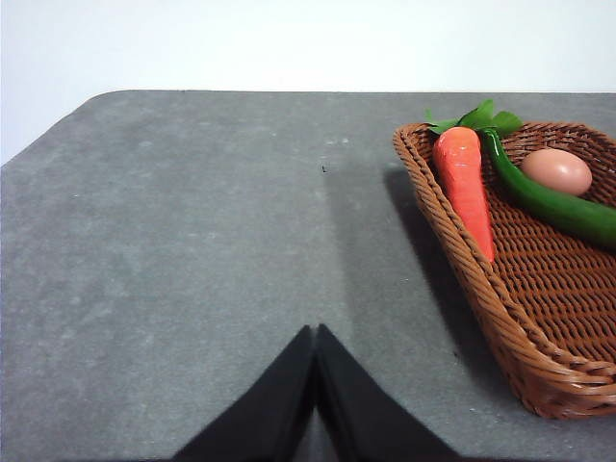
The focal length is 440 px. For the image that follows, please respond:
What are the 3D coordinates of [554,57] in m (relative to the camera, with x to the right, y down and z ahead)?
(0.372, -0.271, 0.682)

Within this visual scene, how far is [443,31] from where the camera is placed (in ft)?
2.152

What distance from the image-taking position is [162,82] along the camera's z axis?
2.255 ft

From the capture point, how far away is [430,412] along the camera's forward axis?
23.6 cm

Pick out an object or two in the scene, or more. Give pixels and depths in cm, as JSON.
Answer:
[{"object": "long glossy green vegetable", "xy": [548, 202], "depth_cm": 35.5}]

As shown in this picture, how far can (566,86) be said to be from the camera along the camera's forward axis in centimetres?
70.9

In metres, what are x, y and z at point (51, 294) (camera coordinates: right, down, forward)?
(-0.185, 0.044, 0.308)

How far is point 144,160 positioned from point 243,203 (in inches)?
6.04

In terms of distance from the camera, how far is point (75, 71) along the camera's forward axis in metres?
0.673

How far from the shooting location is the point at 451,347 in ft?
0.893

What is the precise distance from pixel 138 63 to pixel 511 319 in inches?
25.96

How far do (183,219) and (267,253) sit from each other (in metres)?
0.092

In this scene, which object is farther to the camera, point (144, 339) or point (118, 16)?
point (118, 16)

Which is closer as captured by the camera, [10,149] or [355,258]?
[355,258]

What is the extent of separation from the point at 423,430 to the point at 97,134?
584 mm

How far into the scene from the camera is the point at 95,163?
482 mm

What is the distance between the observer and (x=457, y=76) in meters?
0.696

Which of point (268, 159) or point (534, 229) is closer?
point (534, 229)
